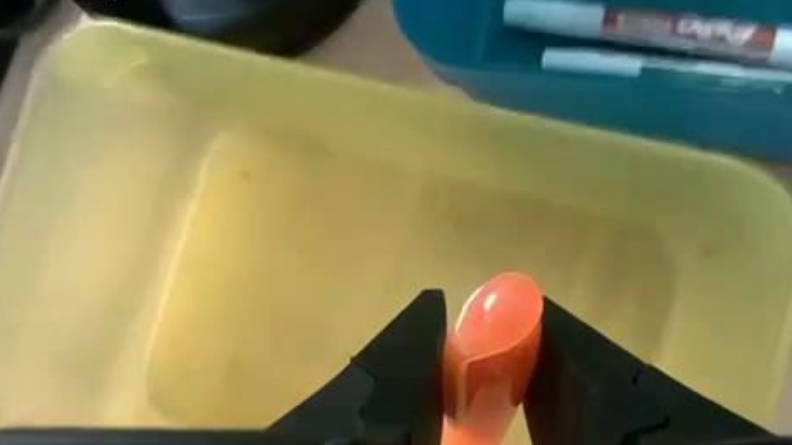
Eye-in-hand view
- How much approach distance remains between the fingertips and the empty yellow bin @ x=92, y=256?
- 7.0 cm in the pointing direction.
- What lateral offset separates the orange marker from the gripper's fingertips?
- Looks like 0.4 cm left.
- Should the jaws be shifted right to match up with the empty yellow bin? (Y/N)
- N
